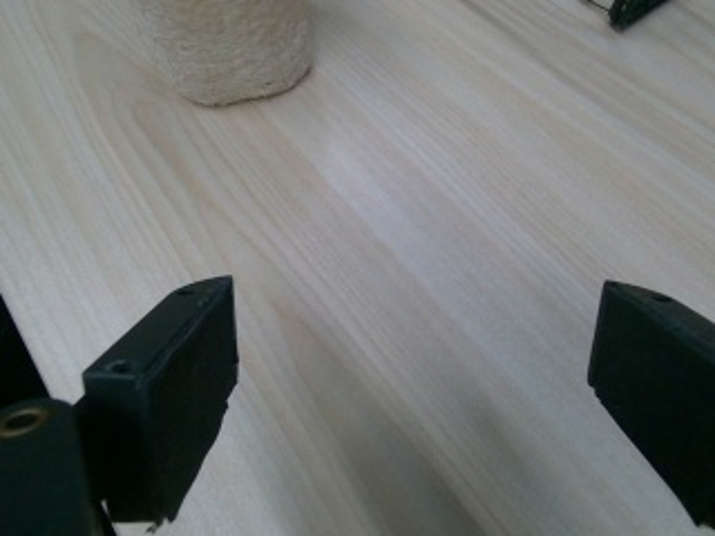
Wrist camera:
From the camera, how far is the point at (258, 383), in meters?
Estimated at 0.141 meters.
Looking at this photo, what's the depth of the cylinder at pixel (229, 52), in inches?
About 6.5 inches.
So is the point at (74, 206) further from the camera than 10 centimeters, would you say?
yes
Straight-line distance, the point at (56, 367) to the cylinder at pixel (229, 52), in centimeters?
About 11.5 centimeters, straight-line.
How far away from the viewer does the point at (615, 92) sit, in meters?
Roughly 0.180 meters from the viewpoint.
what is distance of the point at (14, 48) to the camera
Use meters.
About 0.204 meters from the camera.
